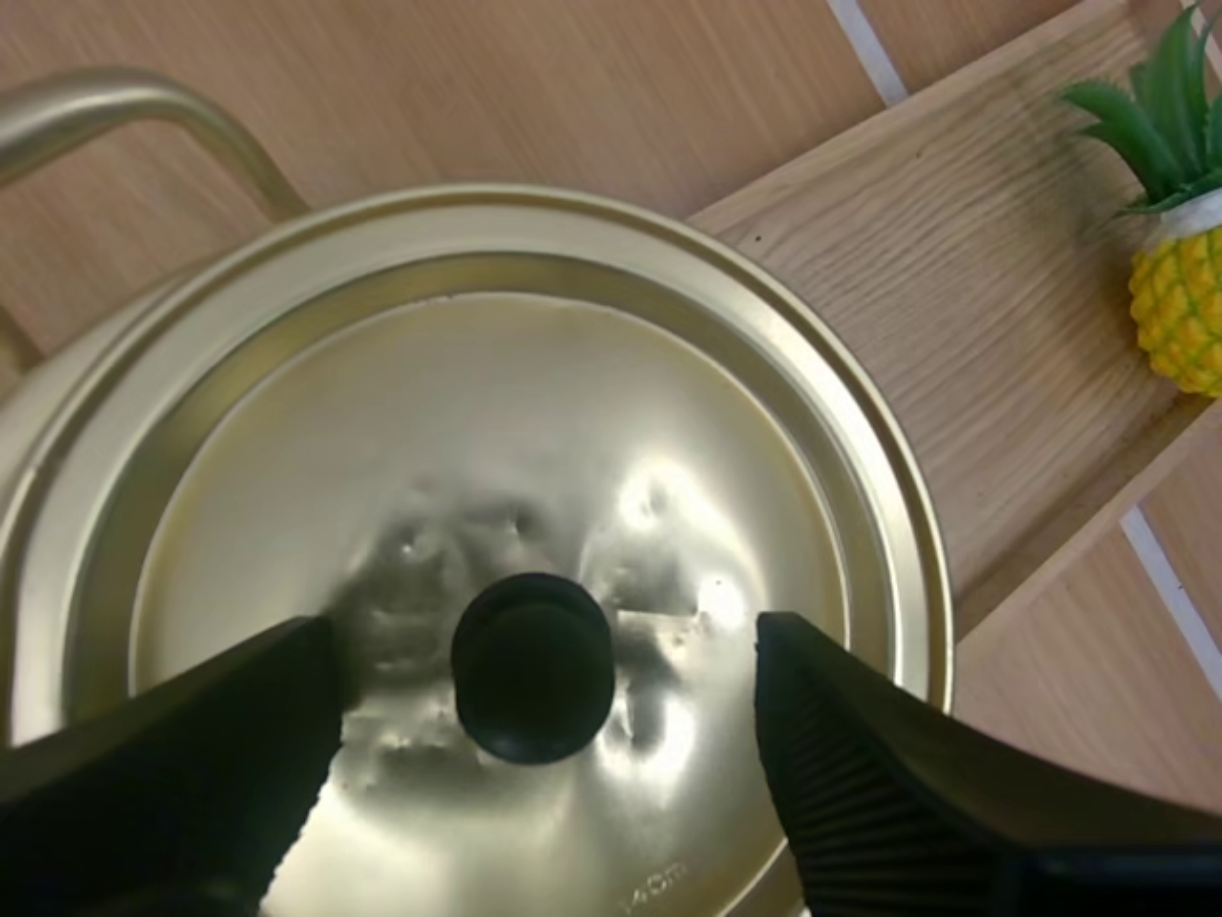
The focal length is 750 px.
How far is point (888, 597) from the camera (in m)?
0.151
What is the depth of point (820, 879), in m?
0.089
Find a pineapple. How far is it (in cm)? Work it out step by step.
Pixel: (1184, 289)
Edges: (1137, 66), (1193, 391)
Apparent size = √((1193 − 1137)² + (391 − 66)²) = 330 px
Actual size ≈ 11.3 cm
Depth = focal length × actual size ÷ apparent size = 750 × 11.3 ÷ 330 = 25.7 cm
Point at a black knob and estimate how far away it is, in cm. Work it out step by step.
Pixel: (531, 667)
Edges: (532, 572), (532, 765)
Apparent size = 765 − 572 = 193 px
Actual size ≈ 3.1 cm
Depth = focal length × actual size ÷ apparent size = 750 × 3.1 ÷ 193 = 12.0 cm
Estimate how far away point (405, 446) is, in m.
0.132
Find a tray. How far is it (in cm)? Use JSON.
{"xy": [957, 304], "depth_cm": 25.8}
